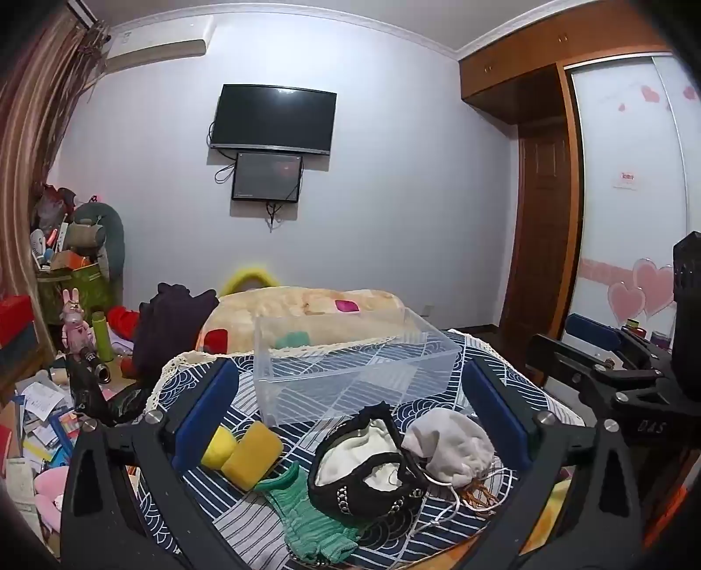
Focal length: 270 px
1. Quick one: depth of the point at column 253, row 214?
about 152.4 cm
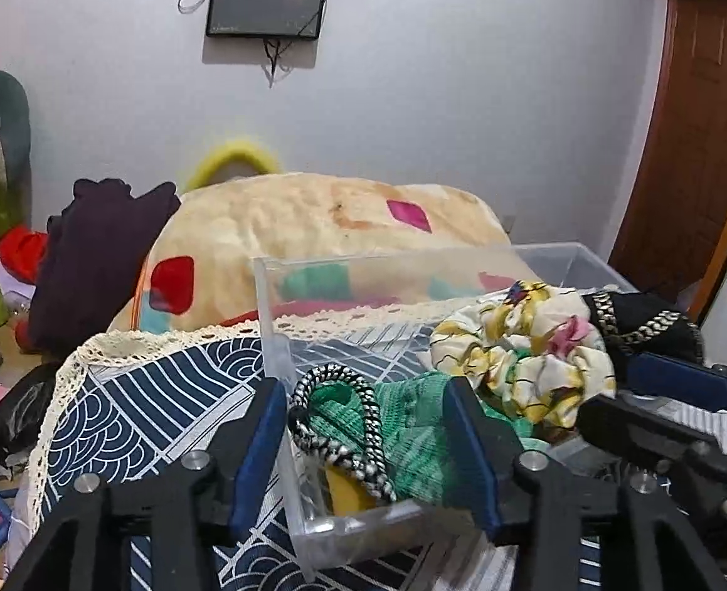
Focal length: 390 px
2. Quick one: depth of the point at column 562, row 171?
about 179.0 cm
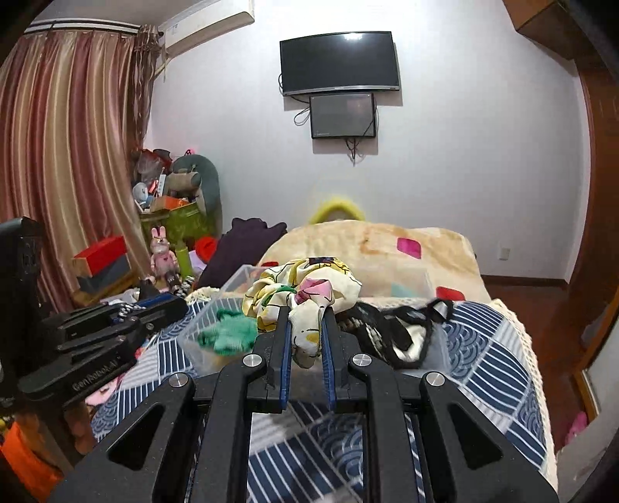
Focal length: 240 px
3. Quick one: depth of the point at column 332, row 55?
about 108.1 cm
